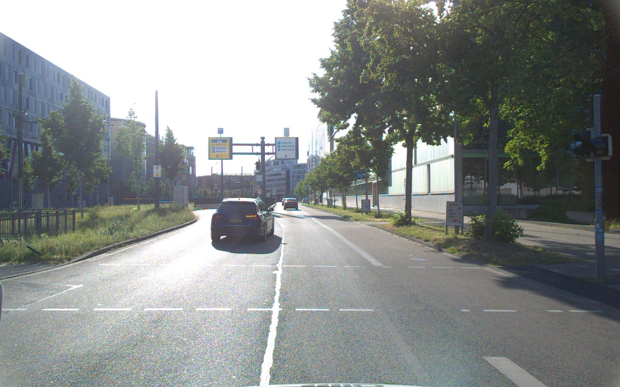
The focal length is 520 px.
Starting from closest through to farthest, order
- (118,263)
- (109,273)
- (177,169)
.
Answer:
(109,273) → (118,263) → (177,169)

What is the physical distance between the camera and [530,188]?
35.6 meters

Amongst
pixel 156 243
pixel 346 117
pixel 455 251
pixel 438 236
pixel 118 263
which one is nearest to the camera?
pixel 118 263

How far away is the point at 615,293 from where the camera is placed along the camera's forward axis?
8.84 m

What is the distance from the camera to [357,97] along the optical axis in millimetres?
22028

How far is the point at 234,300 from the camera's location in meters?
7.97

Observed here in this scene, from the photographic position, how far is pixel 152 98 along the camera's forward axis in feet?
134

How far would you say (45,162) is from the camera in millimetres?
45322

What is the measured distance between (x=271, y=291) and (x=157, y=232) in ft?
42.4

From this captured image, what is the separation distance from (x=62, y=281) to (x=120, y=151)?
2681 cm

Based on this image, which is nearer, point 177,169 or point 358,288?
point 358,288

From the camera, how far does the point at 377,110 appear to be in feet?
71.2

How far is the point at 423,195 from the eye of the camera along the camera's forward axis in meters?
42.7

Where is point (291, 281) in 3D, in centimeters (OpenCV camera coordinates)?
(-46, 166, 1002)

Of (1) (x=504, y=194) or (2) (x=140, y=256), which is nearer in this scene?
(2) (x=140, y=256)

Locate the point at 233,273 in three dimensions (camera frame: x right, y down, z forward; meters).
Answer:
(-1.69, 1.65, 10.80)

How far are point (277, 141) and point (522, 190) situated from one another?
28.2m

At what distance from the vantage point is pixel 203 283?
9.59 meters

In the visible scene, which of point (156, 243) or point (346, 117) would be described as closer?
point (156, 243)

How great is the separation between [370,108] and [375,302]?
48.3 feet

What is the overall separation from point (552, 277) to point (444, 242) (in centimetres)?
648

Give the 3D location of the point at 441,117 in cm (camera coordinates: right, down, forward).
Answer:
(615, -336, 2537)

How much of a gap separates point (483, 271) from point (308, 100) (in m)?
14.6
